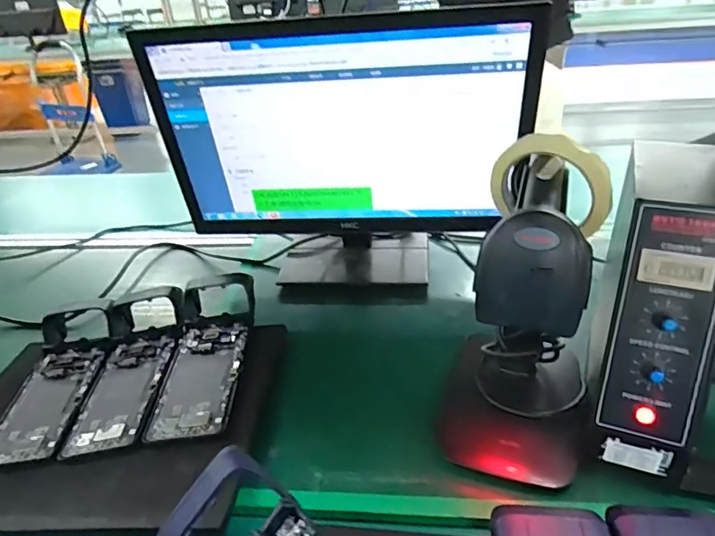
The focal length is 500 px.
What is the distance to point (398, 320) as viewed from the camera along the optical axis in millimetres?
658

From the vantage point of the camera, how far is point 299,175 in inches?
26.52

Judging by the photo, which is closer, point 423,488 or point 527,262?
point 527,262

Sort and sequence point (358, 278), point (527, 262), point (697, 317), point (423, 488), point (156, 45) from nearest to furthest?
1. point (527, 262)
2. point (697, 317)
3. point (423, 488)
4. point (156, 45)
5. point (358, 278)

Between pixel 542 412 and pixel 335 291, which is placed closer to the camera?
pixel 542 412

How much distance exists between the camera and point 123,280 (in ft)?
2.568

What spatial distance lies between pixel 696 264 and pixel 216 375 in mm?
437

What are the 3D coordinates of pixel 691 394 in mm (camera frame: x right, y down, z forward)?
(249, 95, 376)

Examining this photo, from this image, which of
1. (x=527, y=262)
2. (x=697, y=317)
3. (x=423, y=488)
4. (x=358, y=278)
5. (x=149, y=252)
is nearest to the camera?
(x=527, y=262)

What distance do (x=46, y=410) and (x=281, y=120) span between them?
413 millimetres

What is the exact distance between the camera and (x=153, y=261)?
835mm

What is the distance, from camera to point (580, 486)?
42.2cm

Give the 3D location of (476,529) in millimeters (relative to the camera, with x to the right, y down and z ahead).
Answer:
(95, 209, 402)

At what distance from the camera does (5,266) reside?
2.693ft

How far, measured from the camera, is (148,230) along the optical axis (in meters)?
0.967

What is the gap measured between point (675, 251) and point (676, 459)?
0.542 ft

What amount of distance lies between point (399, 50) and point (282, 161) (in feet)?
0.683

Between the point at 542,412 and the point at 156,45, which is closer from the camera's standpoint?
the point at 542,412

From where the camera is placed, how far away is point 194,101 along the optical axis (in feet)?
1.956

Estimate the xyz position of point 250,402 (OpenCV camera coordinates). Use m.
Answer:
(-0.108, 0.135, 0.507)

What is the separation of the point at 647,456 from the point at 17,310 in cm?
89.2

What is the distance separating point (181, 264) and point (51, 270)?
0.221 meters

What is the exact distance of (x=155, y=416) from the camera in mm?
491
